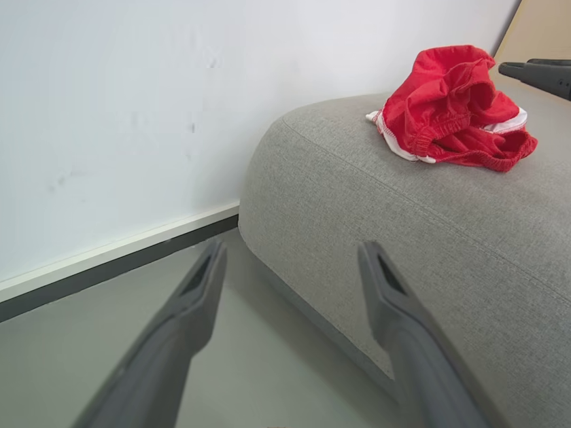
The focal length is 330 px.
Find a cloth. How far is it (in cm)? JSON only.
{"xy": [448, 121], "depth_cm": 37.4}
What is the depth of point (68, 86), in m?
0.37
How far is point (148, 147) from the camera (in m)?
0.49
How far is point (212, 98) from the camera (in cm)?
51.5
